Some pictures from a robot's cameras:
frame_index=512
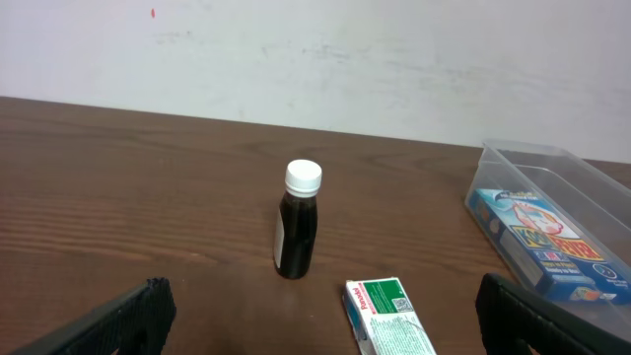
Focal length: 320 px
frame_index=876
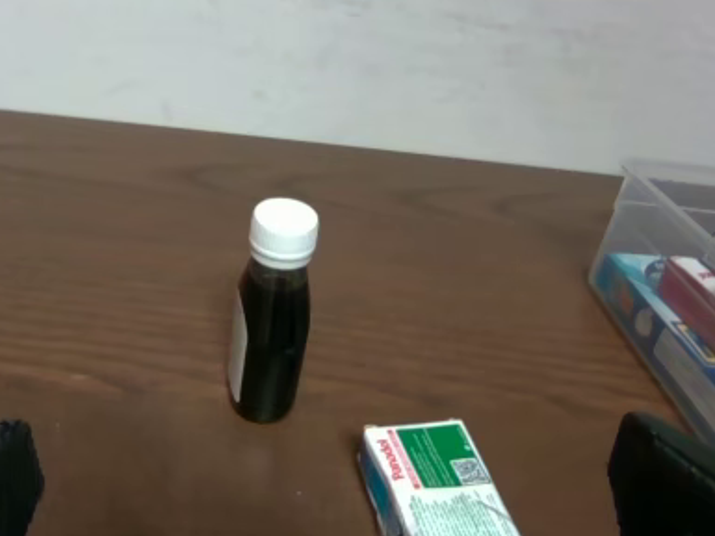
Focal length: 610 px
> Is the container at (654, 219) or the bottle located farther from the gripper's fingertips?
the container
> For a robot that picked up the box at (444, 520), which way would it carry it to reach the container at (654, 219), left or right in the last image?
right
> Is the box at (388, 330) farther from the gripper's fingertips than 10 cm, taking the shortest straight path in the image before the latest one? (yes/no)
yes
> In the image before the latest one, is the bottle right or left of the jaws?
left
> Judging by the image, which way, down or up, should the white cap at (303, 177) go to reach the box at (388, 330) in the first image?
down
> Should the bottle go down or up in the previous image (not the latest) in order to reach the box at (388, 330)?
down
